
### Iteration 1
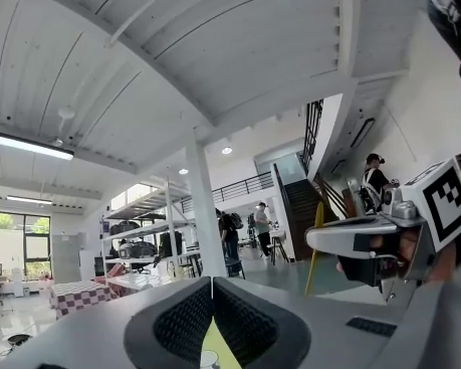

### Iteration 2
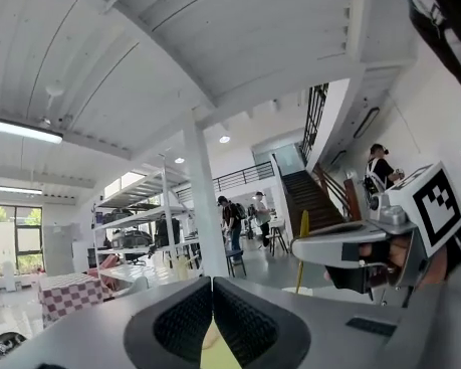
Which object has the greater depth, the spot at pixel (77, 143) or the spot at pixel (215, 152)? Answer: The spot at pixel (215, 152), I'd say.
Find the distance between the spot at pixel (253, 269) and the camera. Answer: Maybe 2.50 metres.
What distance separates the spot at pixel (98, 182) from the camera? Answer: About 3.15 metres.
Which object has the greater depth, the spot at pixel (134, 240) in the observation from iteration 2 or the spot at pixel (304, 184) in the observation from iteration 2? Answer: The spot at pixel (304, 184) in the observation from iteration 2 is more distant.
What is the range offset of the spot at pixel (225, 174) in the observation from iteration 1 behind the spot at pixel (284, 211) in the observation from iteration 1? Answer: By about 4.41 metres.
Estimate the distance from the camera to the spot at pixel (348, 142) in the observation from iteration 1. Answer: 3.82 metres or so.
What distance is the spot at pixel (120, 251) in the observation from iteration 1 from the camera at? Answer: 2.00 metres from the camera.
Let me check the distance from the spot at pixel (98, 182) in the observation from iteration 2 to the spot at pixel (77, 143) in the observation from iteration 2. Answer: ~1.95 metres
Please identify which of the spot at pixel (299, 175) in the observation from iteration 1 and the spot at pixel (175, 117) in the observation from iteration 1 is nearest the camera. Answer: The spot at pixel (175, 117) in the observation from iteration 1.
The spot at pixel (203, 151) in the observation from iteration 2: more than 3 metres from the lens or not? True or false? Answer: False.
